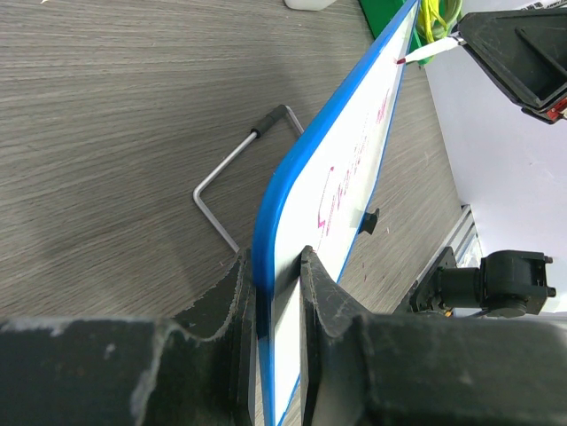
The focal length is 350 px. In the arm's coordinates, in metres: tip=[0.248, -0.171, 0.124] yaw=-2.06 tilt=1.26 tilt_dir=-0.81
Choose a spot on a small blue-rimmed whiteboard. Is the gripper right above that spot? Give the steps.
Small blue-rimmed whiteboard: at (320, 190)
Where the gripper would land: (153, 274)
Error right in the image ~ 0.002 m
Error up in the image ~ 0.025 m
Image right, in the arm's axes = (cos(yaw), sin(yaw)) = (cos(-2.06), sin(-2.06)) = (-0.470, -0.883)
Image up, in the arm's axes = (-sin(yaw), cos(yaw)) = (0.883, -0.470)
Move = error right * image right + error up * image up = 0.002 * (-0.470, -0.883) + 0.025 * (0.883, -0.470) = (0.021, -0.014) m
Target = tip + move = (0.248, -0.171) + (0.021, -0.014) = (0.269, -0.185) m
Length of the move = sqrt(0.021**2 + (-0.014)**2) = 0.025 m
Lined up (within 0.02 m)? 0.025 >= 0.02, so no
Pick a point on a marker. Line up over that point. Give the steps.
Marker: at (447, 43)
Where the gripper would land: (153, 274)
Error right in the image ~ 0.134 m
Error up in the image ~ 0.164 m
Image right, in the arm's axes = (cos(yaw), sin(yaw)) = (cos(-2.06), sin(-2.06)) = (-0.470, -0.883)
Image up, in the arm's axes = (-sin(yaw), cos(yaw)) = (0.883, -0.470)
Move = error right * image right + error up * image up = 0.134 * (-0.470, -0.883) + 0.164 * (0.883, -0.470) = (0.082, -0.195) m
Target = tip + move = (0.248, -0.171) + (0.082, -0.195) = (0.330, -0.366) m
Length of the move = sqrt(0.082**2 + (-0.195)**2) = 0.212 m
Lined up already (within 0.02 m)? 0.212 >= 0.02, so no
